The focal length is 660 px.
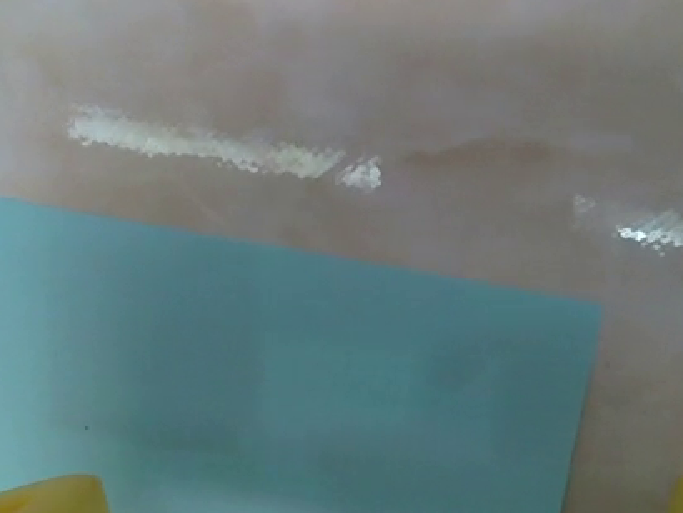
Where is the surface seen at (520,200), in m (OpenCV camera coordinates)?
(0.026, -0.008, 0.093)

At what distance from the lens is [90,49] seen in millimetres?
101

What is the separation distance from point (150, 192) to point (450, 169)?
0.046 m

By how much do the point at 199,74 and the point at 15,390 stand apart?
0.198ft

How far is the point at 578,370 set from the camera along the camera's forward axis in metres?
0.095

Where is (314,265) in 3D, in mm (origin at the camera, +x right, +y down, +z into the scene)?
(-4, 1, 99)

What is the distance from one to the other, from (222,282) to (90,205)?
24 millimetres

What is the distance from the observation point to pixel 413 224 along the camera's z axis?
0.315 feet

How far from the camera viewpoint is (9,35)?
0.103 m

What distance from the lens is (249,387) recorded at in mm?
104

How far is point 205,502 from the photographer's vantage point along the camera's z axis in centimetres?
10.8

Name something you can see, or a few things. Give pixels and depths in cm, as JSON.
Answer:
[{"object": "sheet", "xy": [270, 420], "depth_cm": 10.4}]

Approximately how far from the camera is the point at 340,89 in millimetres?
95

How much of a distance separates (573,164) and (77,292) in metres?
0.079

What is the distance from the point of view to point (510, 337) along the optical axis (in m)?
0.096
